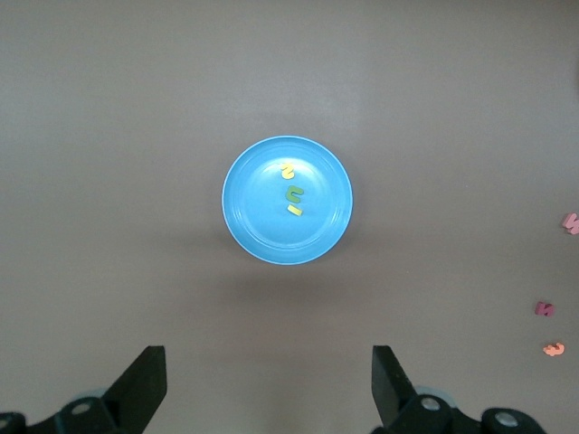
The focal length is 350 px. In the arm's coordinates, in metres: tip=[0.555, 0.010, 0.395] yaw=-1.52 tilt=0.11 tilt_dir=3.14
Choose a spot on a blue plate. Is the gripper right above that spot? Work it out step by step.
Blue plate: pixel (286, 199)
Spot straight below the gripper: (287, 211)
Offset right in the picture ~ 0.000 m
Offset up in the picture ~ 0.019 m
Picture right, in the arm's axes = (cos(yaw), sin(yaw)) = (cos(-1.52), sin(-1.52)) = (0.051, -0.999)
Picture up, in the arm's axes = (-sin(yaw), cos(yaw)) = (0.999, 0.051)
Move = offset right * picture right + offset up * picture up = 0.000 * (0.051, -0.999) + 0.019 * (0.999, 0.051) = (0.019, 0.001) m
Goal = tip + move = (0.555, 0.010) + (0.019, 0.001) = (0.574, 0.011) m
Length of the move = sqrt(0.019**2 + 0.001**2) = 0.019 m
Lined up (within 0.02 m)? 0.019 < 0.02, so yes
